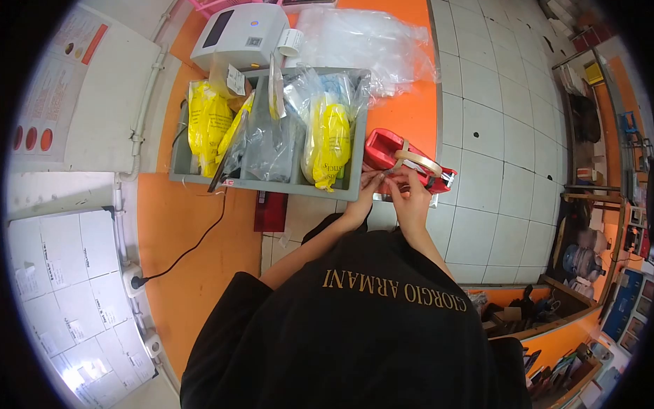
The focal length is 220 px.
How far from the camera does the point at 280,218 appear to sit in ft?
4.796

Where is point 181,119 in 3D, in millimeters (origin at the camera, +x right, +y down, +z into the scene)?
(-406, -236, 460)

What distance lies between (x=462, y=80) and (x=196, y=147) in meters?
1.762

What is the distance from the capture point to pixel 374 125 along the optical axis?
485 millimetres

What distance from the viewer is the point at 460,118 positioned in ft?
4.086

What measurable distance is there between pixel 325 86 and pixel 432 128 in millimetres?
276

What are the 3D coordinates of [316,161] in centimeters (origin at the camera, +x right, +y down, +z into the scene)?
(-1.9, -7.5, 36.8)

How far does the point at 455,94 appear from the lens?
1.223 m

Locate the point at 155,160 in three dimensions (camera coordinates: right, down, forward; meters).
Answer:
(-0.446, -0.114, 0.416)

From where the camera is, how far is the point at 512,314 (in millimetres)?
915

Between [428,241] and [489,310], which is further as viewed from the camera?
[489,310]

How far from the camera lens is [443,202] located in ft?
4.316

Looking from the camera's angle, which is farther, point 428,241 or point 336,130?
point 336,130

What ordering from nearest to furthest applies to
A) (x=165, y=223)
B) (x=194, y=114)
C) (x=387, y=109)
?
(x=194, y=114) → (x=387, y=109) → (x=165, y=223)

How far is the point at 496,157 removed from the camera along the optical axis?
4.083ft

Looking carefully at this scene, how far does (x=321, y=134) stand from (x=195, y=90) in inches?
11.82

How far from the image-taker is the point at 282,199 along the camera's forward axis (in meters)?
1.451

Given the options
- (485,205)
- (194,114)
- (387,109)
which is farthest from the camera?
(485,205)

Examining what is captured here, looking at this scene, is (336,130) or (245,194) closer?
(336,130)

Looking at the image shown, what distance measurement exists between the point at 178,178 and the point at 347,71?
50.4 centimetres

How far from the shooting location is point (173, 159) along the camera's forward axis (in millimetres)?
468

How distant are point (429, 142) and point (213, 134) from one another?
490 millimetres

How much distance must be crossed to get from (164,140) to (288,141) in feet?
1.179
